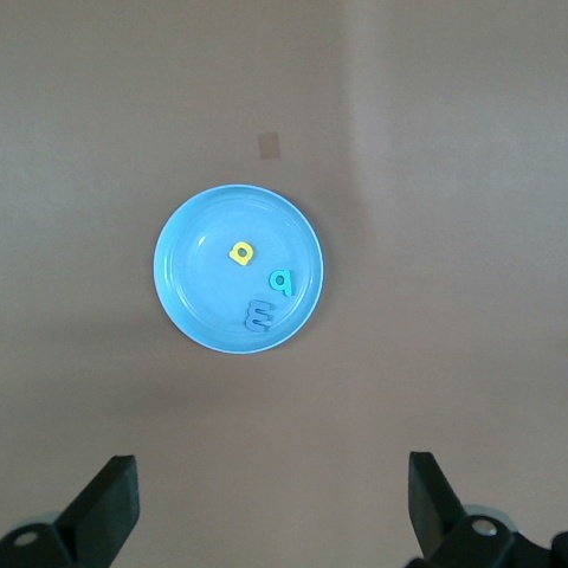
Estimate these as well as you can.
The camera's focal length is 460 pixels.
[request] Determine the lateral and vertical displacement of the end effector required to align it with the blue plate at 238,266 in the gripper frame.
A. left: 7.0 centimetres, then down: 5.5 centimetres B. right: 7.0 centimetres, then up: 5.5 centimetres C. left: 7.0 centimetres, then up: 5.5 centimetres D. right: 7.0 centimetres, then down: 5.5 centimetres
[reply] C
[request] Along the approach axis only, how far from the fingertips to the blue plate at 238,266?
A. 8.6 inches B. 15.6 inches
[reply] B
